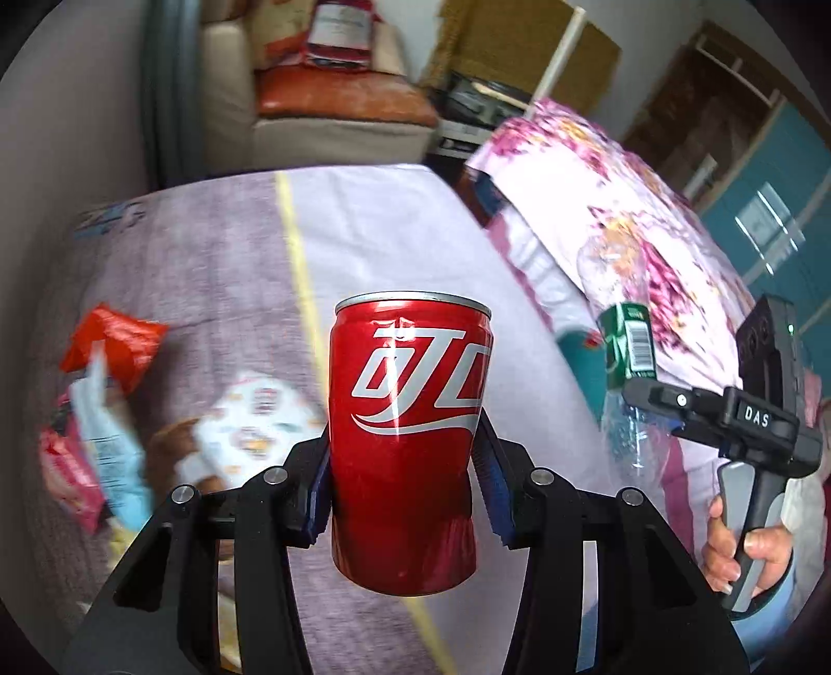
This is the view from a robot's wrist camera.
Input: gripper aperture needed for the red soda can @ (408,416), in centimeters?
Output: 4.1 centimeters.
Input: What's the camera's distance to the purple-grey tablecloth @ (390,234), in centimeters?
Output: 35.4 centimeters.
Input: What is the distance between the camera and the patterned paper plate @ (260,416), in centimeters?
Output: 19.1 centimeters.
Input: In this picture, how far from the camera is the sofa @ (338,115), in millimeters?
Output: 813 millimeters.
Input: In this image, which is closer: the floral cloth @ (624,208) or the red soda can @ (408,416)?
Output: The red soda can.
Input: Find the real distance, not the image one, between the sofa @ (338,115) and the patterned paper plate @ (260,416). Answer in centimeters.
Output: 98.8 centimeters.
